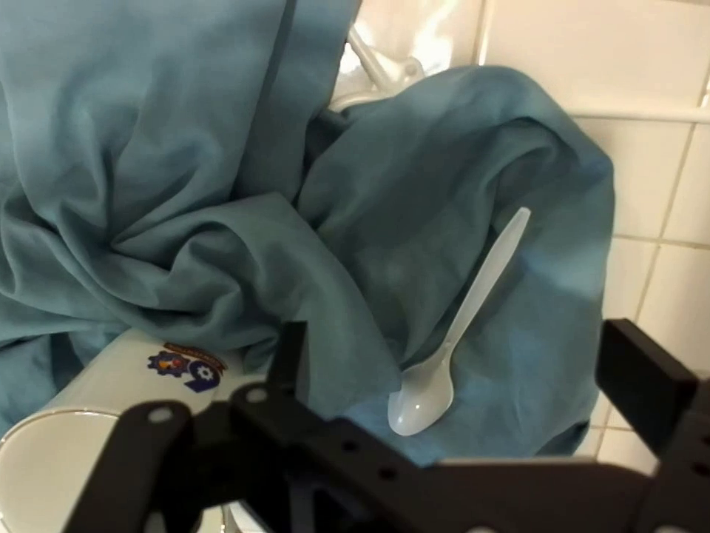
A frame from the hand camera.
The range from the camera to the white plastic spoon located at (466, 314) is 26.8 cm.
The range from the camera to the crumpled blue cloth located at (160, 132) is 21.8 cm.
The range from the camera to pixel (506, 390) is 26.6 cm.
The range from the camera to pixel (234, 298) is 23.4 cm.
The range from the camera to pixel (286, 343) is 13.9 cm.
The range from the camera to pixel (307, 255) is 22.6 cm.
